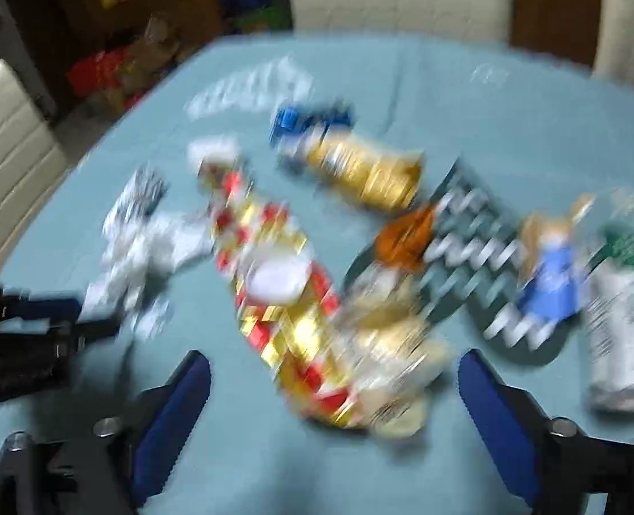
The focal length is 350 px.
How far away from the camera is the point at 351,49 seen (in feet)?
1.458

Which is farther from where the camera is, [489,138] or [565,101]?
[565,101]

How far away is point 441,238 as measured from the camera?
227mm

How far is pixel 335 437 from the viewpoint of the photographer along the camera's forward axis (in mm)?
164

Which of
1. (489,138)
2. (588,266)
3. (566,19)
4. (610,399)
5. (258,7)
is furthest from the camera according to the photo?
(258,7)

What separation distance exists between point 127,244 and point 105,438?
7.37 inches

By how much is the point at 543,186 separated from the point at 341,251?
0.179 metres

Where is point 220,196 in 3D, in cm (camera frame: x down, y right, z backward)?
(-4.5, -7.1, -24.8)

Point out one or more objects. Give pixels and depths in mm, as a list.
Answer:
- foil bag (288, 311): 192 mm

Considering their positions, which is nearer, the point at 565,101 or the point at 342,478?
the point at 342,478

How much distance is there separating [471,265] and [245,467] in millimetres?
183

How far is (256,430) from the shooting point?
17.2 centimetres

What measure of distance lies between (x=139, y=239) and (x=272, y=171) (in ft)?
0.417

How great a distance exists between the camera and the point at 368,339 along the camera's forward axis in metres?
0.163

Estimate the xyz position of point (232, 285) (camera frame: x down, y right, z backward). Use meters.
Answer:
(0.018, -0.057, -0.230)

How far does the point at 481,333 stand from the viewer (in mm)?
184

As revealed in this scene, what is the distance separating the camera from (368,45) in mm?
449

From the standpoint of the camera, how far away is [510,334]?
18.0 centimetres
